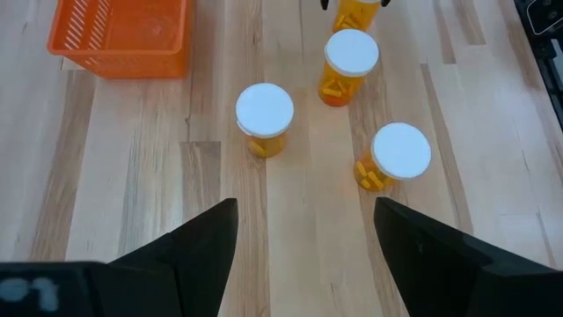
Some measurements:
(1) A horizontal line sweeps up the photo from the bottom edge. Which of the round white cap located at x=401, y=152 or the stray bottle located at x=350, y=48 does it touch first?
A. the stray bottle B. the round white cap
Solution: B
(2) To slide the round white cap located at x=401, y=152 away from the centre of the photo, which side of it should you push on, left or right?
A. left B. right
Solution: A
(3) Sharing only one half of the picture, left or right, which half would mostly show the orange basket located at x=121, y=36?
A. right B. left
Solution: B
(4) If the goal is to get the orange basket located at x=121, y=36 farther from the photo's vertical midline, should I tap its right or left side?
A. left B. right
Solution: B
